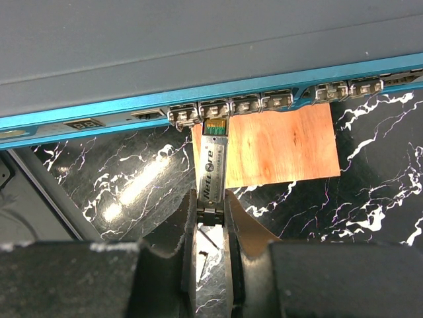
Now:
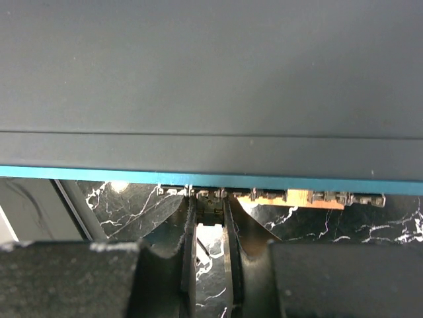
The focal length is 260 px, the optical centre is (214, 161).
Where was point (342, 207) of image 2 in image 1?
[338, 173]
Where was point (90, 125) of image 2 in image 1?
[94, 61]
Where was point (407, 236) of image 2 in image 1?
[404, 192]
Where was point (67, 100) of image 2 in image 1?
[67, 43]
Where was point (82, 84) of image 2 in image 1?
[81, 26]
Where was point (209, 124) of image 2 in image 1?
[209, 39]
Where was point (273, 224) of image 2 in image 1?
[276, 204]
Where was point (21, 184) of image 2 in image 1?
[13, 209]
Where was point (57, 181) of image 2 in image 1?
[50, 200]
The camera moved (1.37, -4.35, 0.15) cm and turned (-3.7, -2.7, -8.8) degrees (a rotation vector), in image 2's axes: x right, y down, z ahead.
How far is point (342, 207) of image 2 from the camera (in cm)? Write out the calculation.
Same point in image 1: (338, 173)
Lens distortion: small
With the camera's turn undone = (338, 173) rotated by (3.7, 2.7, 8.8) degrees = (351, 177)
Disparity in y = 177 - 207 = -30 px
Pixels from centre = 177 - 161 = 16 px
Depth = (focal length * move down - pixels from centre * move ahead) / disparity = (260 * (-4.35) - 16 * 0.15) / (-30) = (-1131 - 2.4) / (-30) = -1133.4 / (-30) = 37.8 cm
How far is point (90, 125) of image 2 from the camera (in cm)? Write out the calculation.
Same point in image 1: (94, 61)
Lens distortion: small
With the camera's turn undone = (94, 61) rotated by (3.7, 2.7, 8.8) degrees = (123, 27)
Disparity in y = 27 - 125 = -98 px
Pixels from centre = 27 - 161 = -134 px
Depth = (focal length * move down - pixels from centre * move ahead) / disparity = (260 * (-4.35) - (-134) * 0.15) / (-98) = (-1131 - (-20.1)) / (-98) = -1110.9 / (-98) = 11.3 cm
